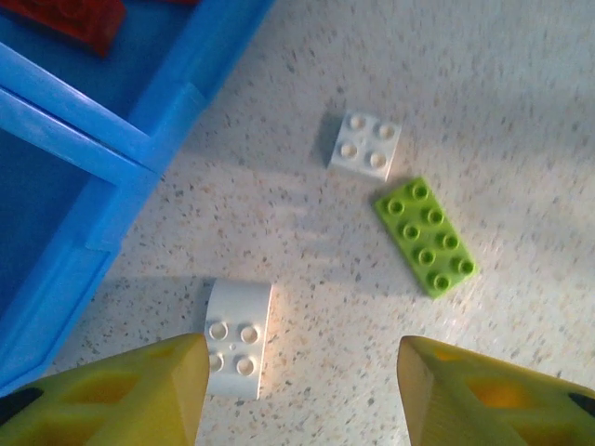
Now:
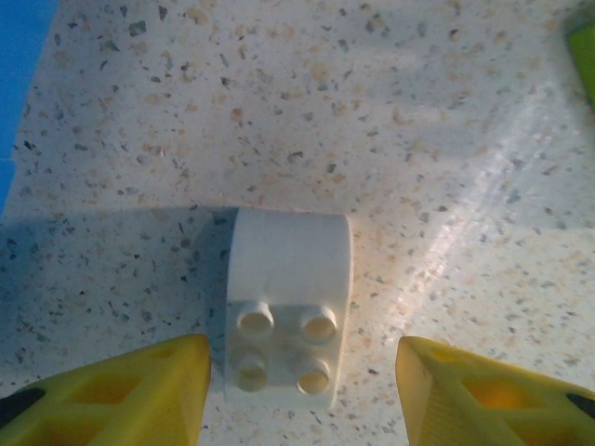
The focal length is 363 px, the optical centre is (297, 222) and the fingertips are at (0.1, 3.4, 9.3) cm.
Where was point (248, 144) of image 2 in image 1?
[224, 246]
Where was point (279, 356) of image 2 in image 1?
[229, 352]
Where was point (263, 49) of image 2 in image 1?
[234, 204]
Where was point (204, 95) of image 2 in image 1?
[205, 223]
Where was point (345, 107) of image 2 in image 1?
[271, 231]
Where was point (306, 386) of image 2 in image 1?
[242, 369]
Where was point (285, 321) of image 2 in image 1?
[233, 332]
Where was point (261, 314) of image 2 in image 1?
[222, 326]
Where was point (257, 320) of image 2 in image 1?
[220, 329]
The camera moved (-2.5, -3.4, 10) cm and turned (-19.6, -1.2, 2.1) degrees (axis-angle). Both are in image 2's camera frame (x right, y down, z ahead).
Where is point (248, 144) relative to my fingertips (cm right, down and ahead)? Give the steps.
Match in image 1: (224, 246)
Lens distortion: small
Corrected for the turn = (224, 246) rotated by (19.6, 1.2, -2.1) degrees = (228, 122)
Shift in y = 122 − 144 = -22 px
Pixels from centre = 122 − 222 = -100 px
Depth = (focal length × move down − pixels from centre × move ahead) / shift = (363 × (-3.4) − (-100) × 10) / (-22) = (-1234.2 − (-1000)) / (-22) = -234.2 / (-22) = 10.6 cm
Right of the camera = (x − centre x) × depth / focal length = (248 − 297) × 10.6 / 363 = -1.4 cm
Down from the camera = (y − centre y) × depth / focal length = (144 − 222) × 10.6 / 363 = -2.3 cm
From the fingertips = (right, down, depth) − fingertips = (-1.4, -2.3, 10.6) − (0.1, 3.4, 9.3) = (-1.5, -5.7, 1.3) cm
Between the fingers? no
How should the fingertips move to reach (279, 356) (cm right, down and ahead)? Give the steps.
Match in image 1: (229, 352)
Lens distortion: small
Corrected for the turn = (229, 352) rotated by (19.6, 1.2, -2.1) degrees = (243, 225)
Shift in y = 225 − 356 = -131 px
Pixels from centre = 225 − 222 = 3 px
Depth = (focal length × move down − pixels from centre × move ahead) / shift = (363 × (-3.4) − 3 × 10) / (-131) = (-1234.2 − 30) / (-131) = -1264.2 / (-131) = 9.7 cm
Right of the camera = (x − centre x) × depth / focal length = (279 − 297) × 9.7 / 363 = -0.5 cm
Down from the camera = (y − centre y) × depth / focal length = (356 − 222) × 9.7 / 363 = 3.6 cm
From the fingertips = (right, down, depth) − fingertips = (-0.5, 3.6, 9.7) − (0.1, 3.4, 9.3) = (-0.6, 0.2, 0.4) cm
Between the fingers? yes
